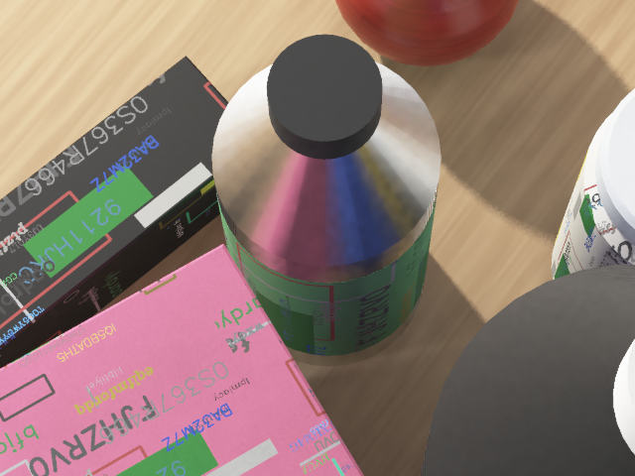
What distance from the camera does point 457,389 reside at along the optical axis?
0.364m

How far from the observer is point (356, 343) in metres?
0.587

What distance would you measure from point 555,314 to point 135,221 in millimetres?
260

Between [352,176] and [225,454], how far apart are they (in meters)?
0.090

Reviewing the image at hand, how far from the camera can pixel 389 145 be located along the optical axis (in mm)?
487

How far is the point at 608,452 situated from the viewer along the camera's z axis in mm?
313

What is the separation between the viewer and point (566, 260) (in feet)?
1.906

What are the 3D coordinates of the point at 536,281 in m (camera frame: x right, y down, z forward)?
(0.075, 0.015, 0.620)

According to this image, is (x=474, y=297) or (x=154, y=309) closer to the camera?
(x=154, y=309)

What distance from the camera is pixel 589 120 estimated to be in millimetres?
638

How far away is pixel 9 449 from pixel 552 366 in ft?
0.517

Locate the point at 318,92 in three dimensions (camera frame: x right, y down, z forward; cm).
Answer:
(0.0, -3.8, 46.3)

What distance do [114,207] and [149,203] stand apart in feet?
0.038

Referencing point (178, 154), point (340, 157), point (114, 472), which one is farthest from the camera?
point (178, 154)

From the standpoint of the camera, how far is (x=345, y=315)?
552 millimetres

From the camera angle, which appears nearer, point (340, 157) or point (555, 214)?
point (340, 157)

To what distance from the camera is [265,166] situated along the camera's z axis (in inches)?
19.20
